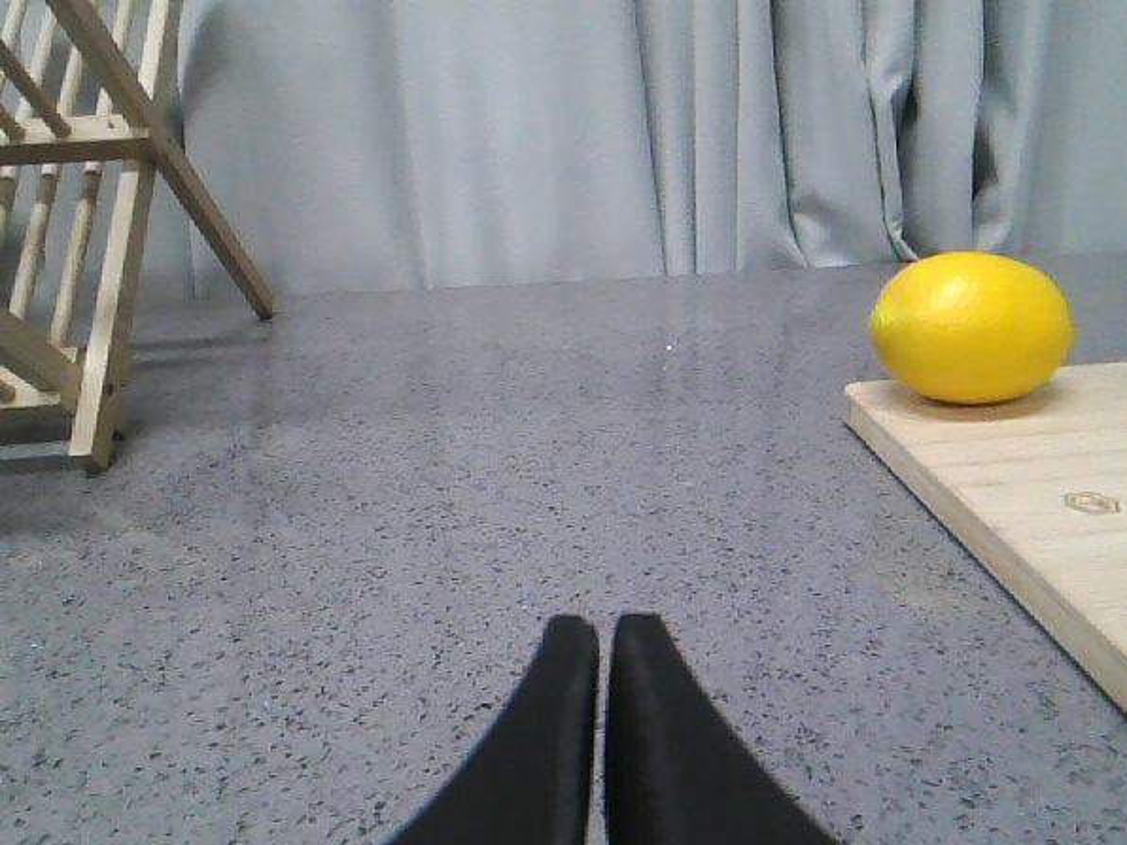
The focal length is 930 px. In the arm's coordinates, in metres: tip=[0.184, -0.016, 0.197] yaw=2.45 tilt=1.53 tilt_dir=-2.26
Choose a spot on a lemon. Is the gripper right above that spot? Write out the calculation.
Lemon: pixel (972, 327)
Going straight down, the gripper lands: below the image
Error right in the image: about 0.147 m
Error up in the image: about 0.259 m
Image right, in the arm's axes = (cos(yaw), sin(yaw)) = (cos(2.45), sin(2.45)) = (-0.770, 0.638)
Image up, in the arm's axes = (-sin(yaw), cos(yaw)) = (-0.638, -0.770)
Move = error right * image right + error up * image up = 0.147 * (-0.770, 0.638) + 0.259 * (-0.638, -0.770) = (-0.278, -0.106) m
Target = tip + move = (0.184, -0.016) + (-0.278, -0.106) = (-0.094, -0.122) m
Distance to move = sqrt((-0.278)^2 + (-0.106)^2) = 0.298 m
Lined up (within 0.02 m)? 0.298 >= 0.02, so no
